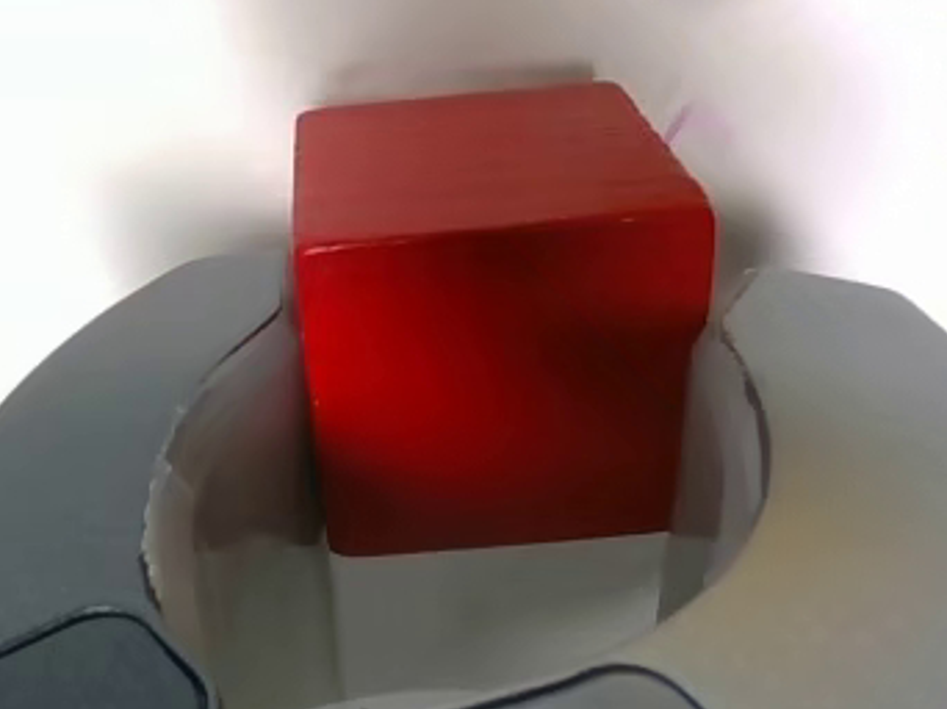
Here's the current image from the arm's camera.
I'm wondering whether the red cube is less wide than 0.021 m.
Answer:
nope
